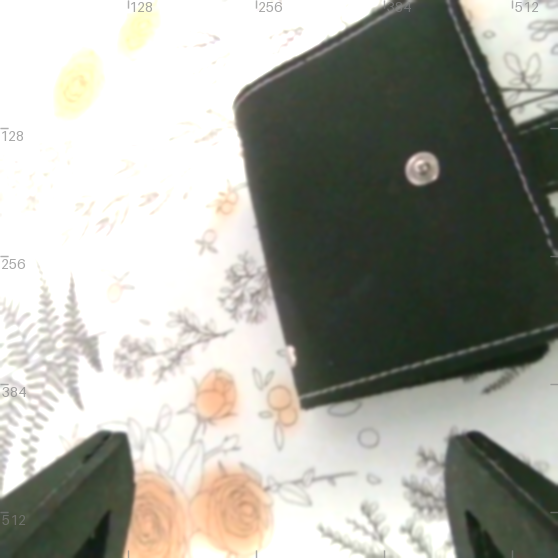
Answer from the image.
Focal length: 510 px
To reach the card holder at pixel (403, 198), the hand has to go right.
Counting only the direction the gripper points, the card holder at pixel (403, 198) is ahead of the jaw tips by 65 millimeters.
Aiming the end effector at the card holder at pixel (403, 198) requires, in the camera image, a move up.
